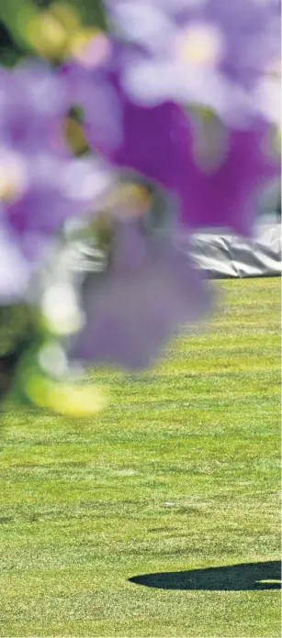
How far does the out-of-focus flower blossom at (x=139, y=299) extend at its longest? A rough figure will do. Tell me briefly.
Estimated 4 centimeters.
